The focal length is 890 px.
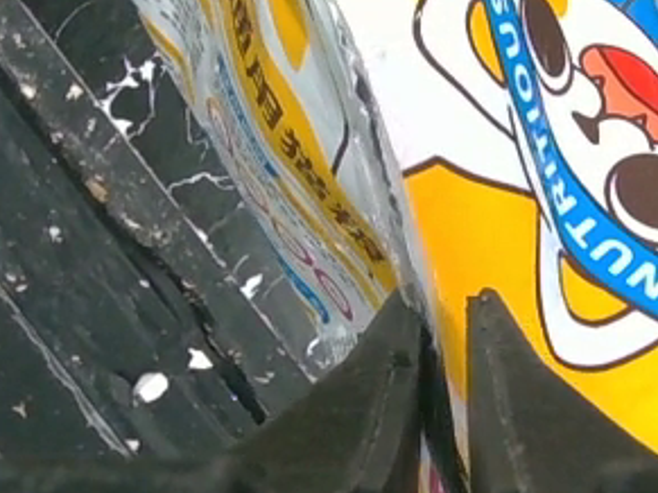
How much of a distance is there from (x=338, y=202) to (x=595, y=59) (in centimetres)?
7.7

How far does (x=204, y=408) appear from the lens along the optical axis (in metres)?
0.460

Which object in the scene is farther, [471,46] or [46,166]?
[46,166]

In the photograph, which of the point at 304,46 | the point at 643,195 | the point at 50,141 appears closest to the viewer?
the point at 304,46

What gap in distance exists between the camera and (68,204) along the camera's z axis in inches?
18.30

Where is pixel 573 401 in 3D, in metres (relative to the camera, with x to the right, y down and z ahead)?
(0.026, 0.017, 0.094)

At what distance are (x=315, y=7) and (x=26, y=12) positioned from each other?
0.347 metres

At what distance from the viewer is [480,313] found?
127 millimetres

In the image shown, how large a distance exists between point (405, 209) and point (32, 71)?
36.4 centimetres

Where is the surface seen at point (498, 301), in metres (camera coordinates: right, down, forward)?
(0.026, 0.009, 0.135)

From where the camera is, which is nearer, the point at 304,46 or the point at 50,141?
the point at 304,46

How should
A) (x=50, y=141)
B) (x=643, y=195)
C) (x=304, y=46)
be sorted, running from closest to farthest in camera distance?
(x=304, y=46) < (x=643, y=195) < (x=50, y=141)

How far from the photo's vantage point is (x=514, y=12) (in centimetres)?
19.1

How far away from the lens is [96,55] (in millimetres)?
447

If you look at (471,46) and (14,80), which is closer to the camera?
(471,46)

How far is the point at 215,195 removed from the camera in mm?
441

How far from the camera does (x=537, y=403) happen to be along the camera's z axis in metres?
0.093

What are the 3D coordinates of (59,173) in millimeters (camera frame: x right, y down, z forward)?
(-133, -38, 465)

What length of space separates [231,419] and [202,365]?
0.101 feet

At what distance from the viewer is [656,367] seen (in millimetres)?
180

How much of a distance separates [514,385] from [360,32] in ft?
0.282

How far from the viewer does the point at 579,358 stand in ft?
0.576
